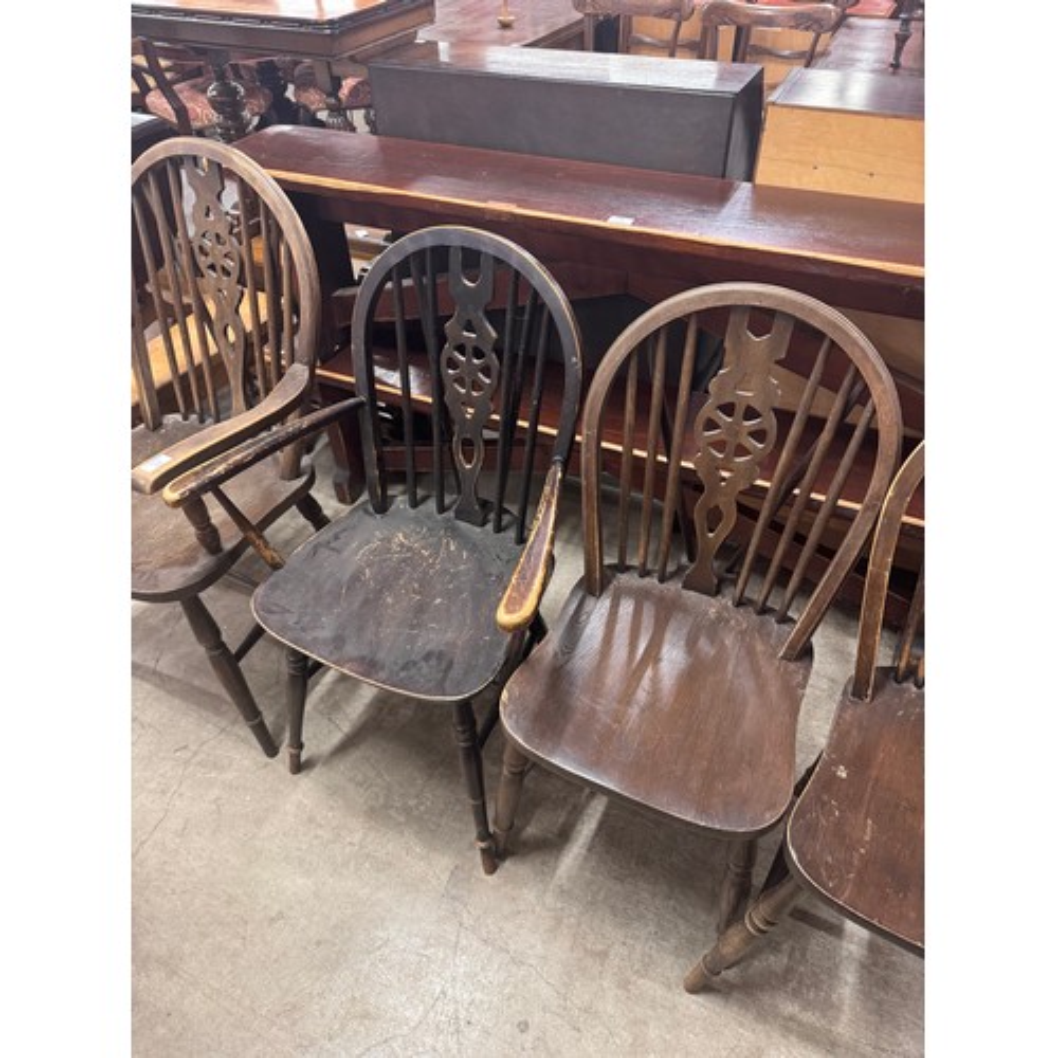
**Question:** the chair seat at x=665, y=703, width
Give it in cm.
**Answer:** 39

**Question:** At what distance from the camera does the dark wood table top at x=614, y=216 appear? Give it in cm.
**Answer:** 158

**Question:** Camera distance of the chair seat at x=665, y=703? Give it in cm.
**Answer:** 137

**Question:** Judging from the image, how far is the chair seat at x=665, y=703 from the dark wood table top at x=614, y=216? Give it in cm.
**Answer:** 77

